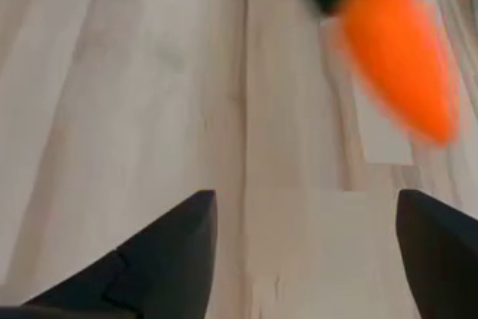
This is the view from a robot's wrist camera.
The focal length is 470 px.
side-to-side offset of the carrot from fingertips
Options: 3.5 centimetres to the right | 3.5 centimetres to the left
3.5 centimetres to the right
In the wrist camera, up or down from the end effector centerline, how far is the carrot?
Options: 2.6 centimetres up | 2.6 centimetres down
2.6 centimetres up
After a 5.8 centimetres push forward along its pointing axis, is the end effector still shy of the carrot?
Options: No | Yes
Yes
